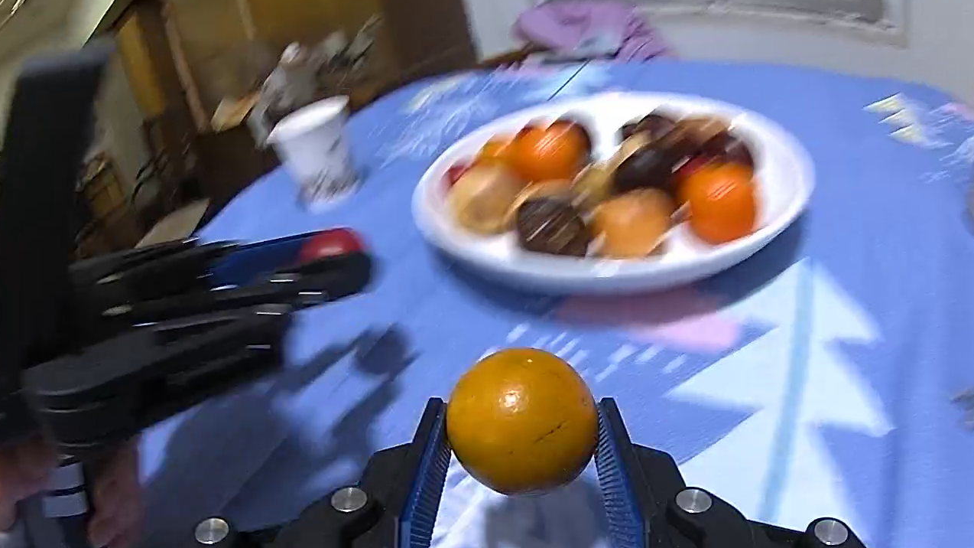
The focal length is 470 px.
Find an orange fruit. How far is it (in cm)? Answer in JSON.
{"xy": [521, 422], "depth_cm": 10.1}
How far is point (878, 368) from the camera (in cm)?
17.3
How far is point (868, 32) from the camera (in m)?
0.910
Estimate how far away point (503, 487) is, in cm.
10.6
